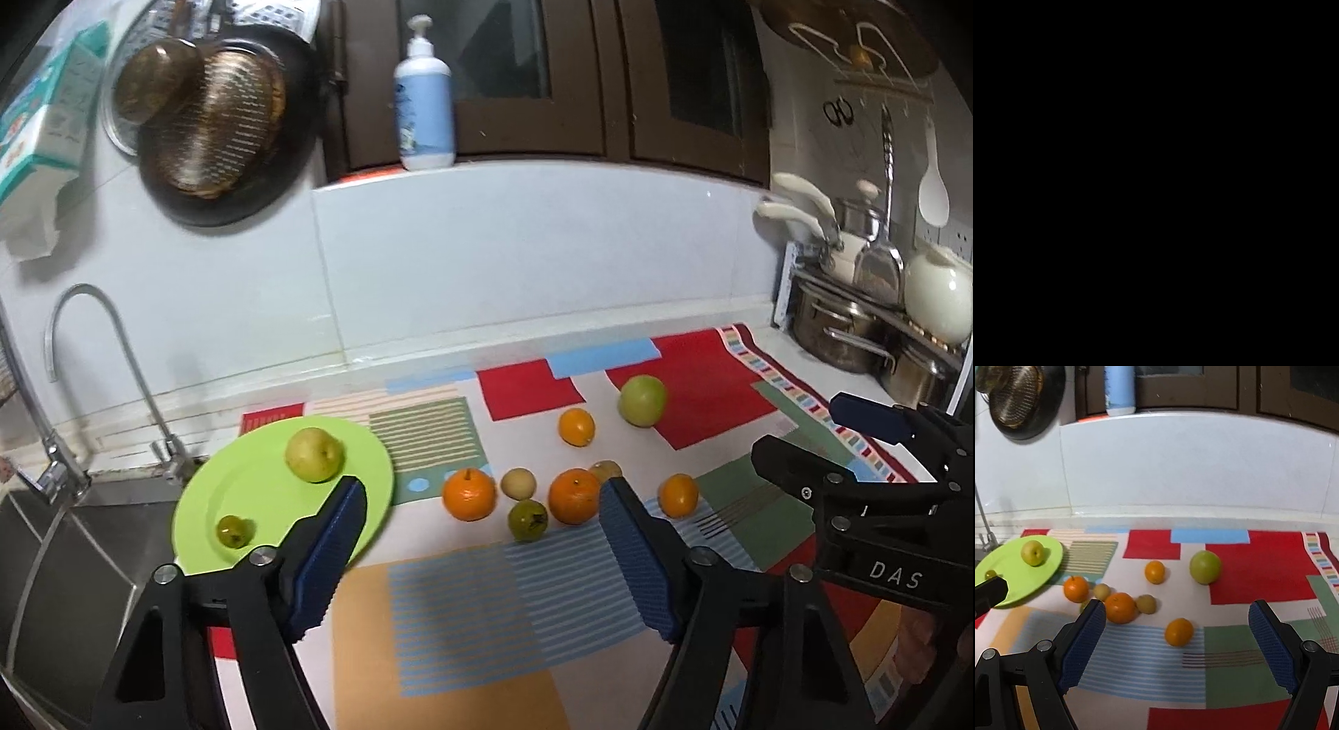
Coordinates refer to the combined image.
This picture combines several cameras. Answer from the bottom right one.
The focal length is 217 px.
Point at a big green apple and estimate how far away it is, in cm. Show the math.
Position in the image: (1205, 567)
Edges: (1193, 555), (1217, 579)
Size in pixels = sqrt((1217 - 1193)^2 + (579 - 555)^2) = 34 px
True size: about 5.0 cm
Depth = focal length * true size / size in pixels = 217 * 5.0 / 34 = 31.9 cm
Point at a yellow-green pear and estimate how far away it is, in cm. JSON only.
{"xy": [1033, 553], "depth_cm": 33.1}
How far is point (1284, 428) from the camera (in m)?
0.344
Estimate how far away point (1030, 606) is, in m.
0.268
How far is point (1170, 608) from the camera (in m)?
0.286
